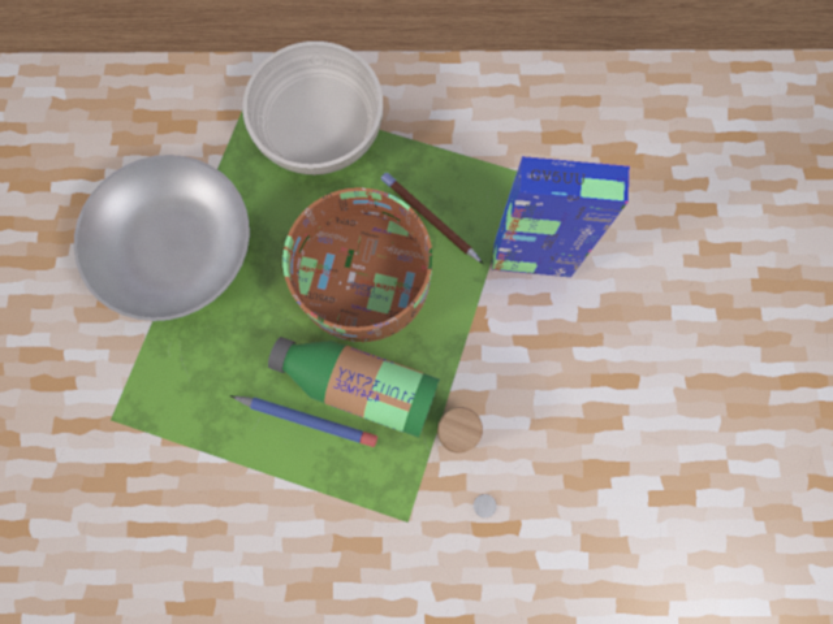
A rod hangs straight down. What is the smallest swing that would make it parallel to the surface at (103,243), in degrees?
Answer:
Around 53 deg.
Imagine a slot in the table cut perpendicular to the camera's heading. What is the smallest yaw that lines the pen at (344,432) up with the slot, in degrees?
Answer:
Around 17 deg.
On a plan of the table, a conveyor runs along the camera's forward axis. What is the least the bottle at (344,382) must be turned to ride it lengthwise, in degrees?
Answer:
Around 69 deg.
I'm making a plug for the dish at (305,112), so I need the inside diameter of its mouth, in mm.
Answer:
Around 124 mm.
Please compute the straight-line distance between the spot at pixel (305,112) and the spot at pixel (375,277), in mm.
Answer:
Around 185 mm.
